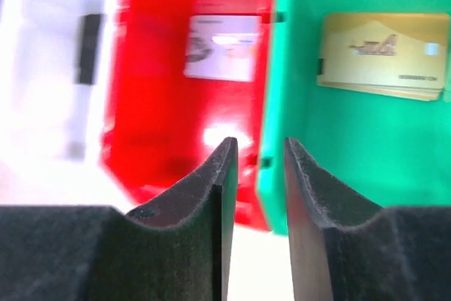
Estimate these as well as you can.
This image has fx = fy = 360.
Would moving right or moving left take the gripper away from the silvery card at pixel column 220, row 48?
[1] right
[2] left
[1] right
If the red bin at pixel column 154, row 109 were moved to the right, would it end up farther from the gripper?
[1] No
[2] Yes
[1] No
